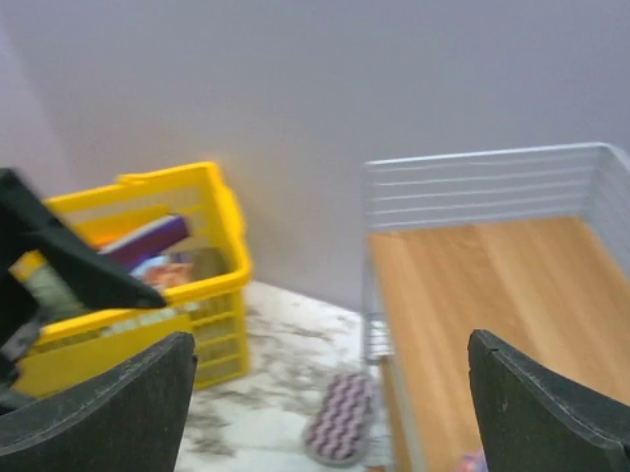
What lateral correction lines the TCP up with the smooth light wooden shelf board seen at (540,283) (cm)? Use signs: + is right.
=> 15.1
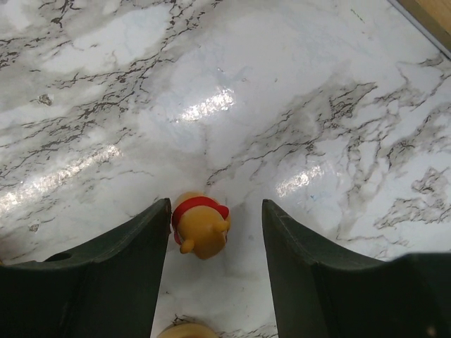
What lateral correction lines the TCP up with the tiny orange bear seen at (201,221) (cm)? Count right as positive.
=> -0.5
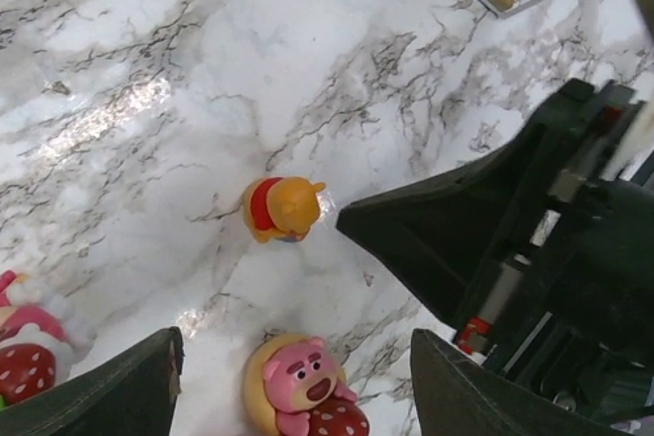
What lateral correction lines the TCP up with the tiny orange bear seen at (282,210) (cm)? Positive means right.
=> -0.9
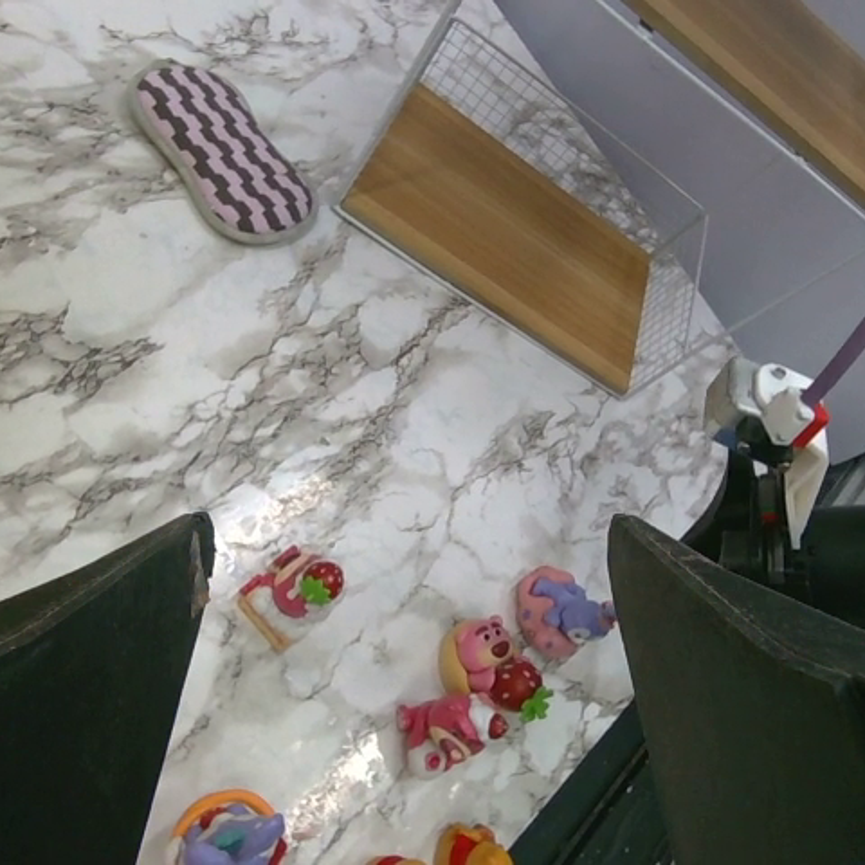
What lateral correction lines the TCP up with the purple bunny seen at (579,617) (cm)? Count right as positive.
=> 10.0
